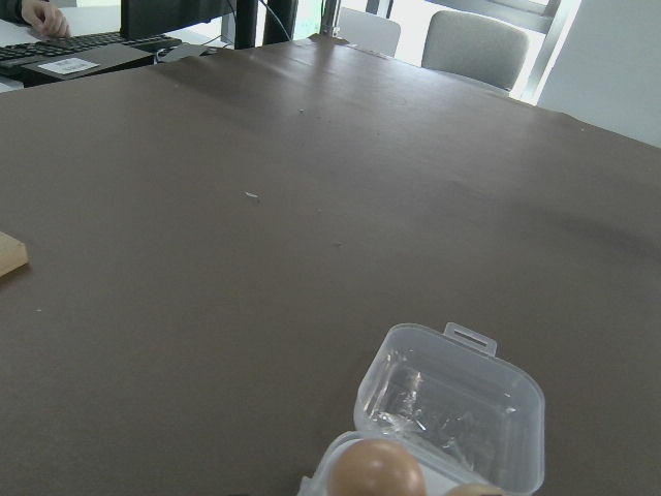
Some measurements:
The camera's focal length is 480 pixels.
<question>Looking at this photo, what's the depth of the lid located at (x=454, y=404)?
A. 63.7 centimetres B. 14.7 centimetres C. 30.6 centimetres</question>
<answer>C.</answer>
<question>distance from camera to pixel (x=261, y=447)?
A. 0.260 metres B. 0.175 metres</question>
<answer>A.</answer>
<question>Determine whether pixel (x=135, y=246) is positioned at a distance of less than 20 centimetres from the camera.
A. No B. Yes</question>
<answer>A.</answer>
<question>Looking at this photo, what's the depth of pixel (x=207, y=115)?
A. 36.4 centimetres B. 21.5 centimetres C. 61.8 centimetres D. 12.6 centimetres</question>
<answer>C.</answer>
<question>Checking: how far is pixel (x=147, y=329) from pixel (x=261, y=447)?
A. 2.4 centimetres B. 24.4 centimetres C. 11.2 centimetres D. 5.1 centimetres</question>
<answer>C.</answer>
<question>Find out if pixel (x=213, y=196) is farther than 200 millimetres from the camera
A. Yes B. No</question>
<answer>A.</answer>
